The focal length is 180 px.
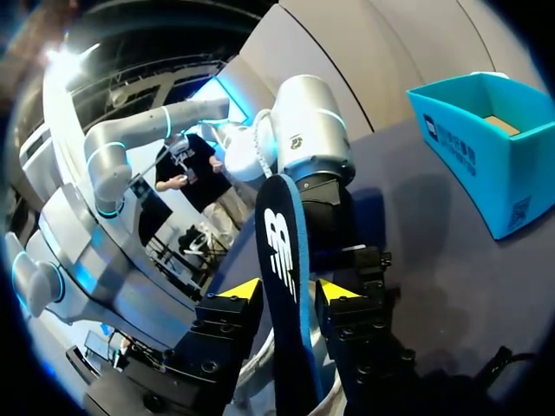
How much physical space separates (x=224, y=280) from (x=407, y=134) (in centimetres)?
69.1

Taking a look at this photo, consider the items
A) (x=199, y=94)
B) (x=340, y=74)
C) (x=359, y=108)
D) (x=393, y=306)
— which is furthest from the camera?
(x=199, y=94)

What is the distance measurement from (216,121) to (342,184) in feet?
1.642

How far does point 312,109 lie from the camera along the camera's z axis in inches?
8.05

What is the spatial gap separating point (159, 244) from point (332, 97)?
277.4cm

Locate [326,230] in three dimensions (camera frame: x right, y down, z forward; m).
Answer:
(0.031, 0.015, 0.150)

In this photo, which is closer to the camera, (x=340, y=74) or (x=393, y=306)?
(x=393, y=306)

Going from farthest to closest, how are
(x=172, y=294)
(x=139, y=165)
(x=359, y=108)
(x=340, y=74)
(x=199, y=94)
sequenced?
(x=139, y=165) > (x=199, y=94) > (x=359, y=108) > (x=340, y=74) > (x=172, y=294)

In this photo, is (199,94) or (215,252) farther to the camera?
(215,252)

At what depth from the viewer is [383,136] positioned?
0.535 meters

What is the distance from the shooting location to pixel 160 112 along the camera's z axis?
357mm

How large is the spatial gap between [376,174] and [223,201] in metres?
1.378

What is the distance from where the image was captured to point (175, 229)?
246.0cm

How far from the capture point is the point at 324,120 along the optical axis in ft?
0.650

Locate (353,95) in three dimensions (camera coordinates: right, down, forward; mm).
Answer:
(475, -876, 1098)

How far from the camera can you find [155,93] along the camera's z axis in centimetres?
291.6

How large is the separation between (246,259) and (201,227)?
2.155 m

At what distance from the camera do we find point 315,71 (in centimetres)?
109.9

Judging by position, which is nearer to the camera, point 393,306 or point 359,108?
point 393,306

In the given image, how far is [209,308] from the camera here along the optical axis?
7.6 cm

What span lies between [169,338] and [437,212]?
3.125 ft

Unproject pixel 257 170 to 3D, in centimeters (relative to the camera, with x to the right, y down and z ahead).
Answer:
(-4.8, -6.6, 27.2)

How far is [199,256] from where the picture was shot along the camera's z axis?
241.2 cm
